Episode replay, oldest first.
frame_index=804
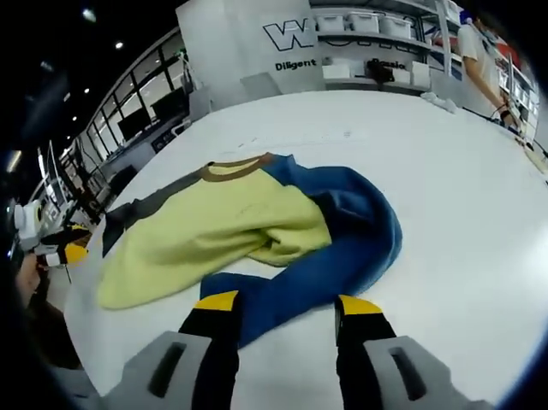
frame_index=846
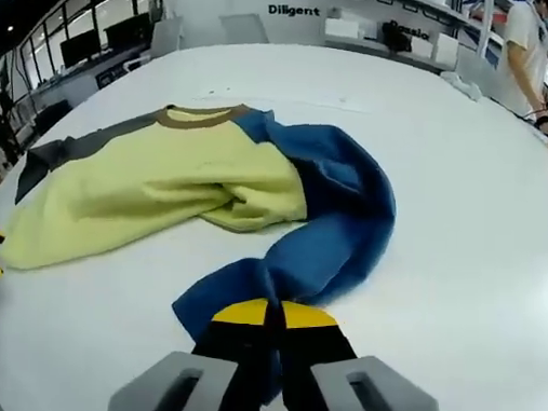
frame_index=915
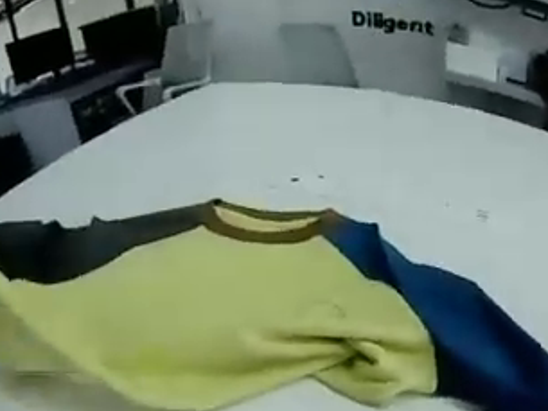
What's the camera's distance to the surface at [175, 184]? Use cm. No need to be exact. 48
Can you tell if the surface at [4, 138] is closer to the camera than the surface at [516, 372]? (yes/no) no
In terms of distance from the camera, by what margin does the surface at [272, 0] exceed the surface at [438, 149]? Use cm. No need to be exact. 173
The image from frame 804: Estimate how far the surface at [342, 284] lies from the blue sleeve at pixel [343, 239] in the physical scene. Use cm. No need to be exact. 4
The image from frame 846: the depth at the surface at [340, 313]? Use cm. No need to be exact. 13
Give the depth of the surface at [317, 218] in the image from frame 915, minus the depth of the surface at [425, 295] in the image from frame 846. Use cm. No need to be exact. 24
